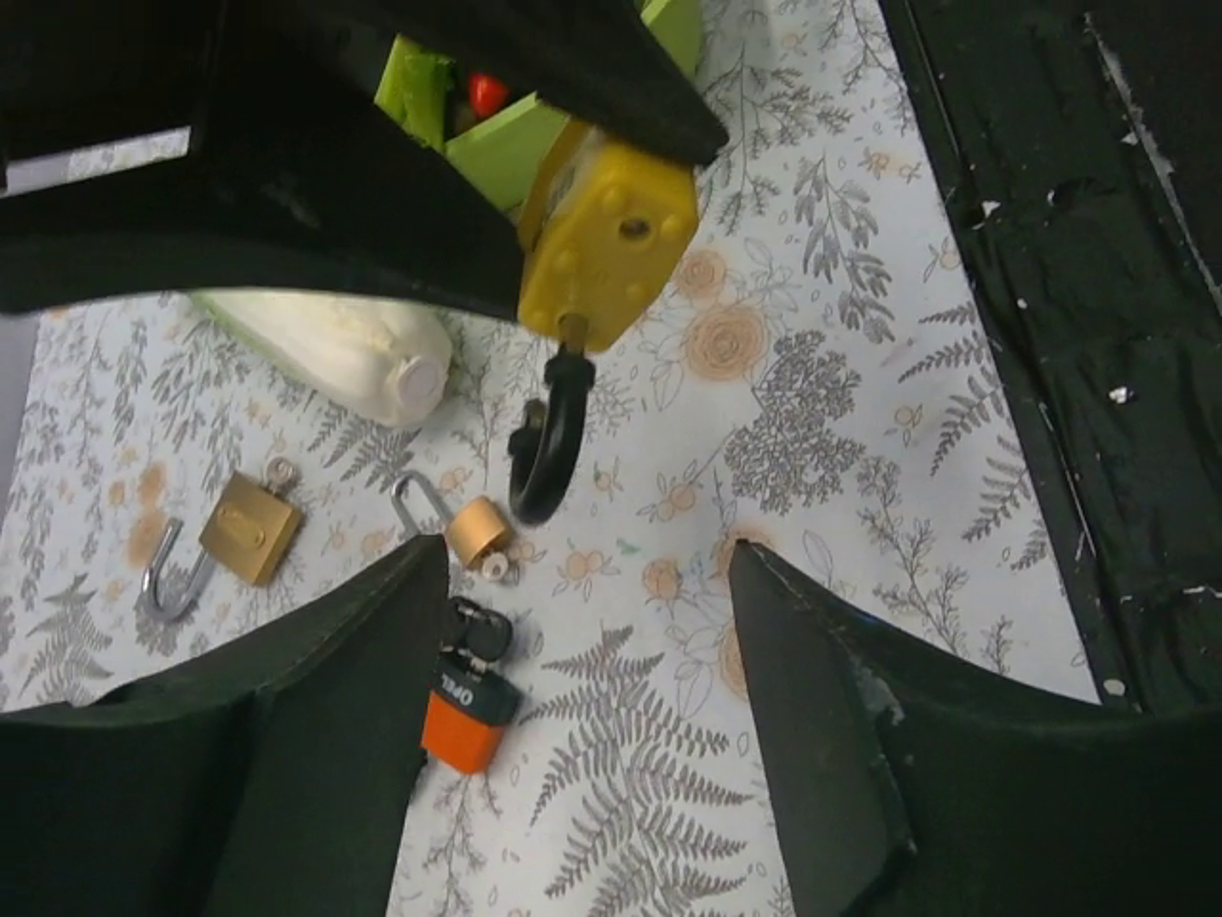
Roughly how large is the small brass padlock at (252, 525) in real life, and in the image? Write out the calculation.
Physical size ≈ 5.1 cm
Edges: (228, 567), (271, 493)
Size in pixels = sqrt((271 - 228)^2 + (567 - 493)^2) = 86 px
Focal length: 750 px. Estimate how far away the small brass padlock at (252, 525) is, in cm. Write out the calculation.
Depth = focal length * physical size / size in pixels = 750 * 5.1 / 86 = 44.5 cm
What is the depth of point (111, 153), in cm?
65.0
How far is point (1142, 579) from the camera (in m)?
0.264
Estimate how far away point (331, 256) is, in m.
0.155
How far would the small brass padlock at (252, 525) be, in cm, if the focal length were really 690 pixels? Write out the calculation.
Depth = focal length * physical size / size in pixels = 690 * 5.1 / 86 = 40.9 cm
